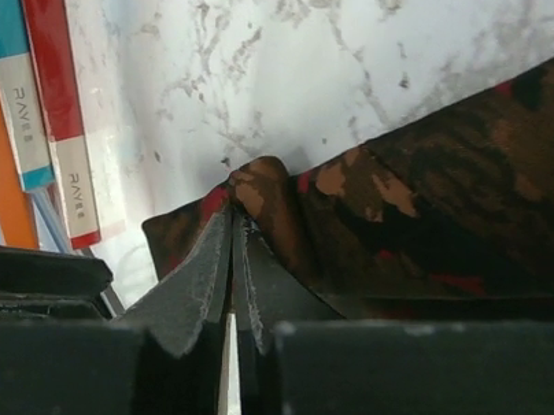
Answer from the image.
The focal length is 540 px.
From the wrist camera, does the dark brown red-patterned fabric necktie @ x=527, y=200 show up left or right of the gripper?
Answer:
Right
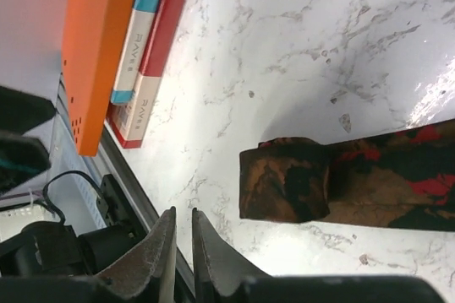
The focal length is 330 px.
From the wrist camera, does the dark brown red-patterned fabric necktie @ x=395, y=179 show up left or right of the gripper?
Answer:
Right
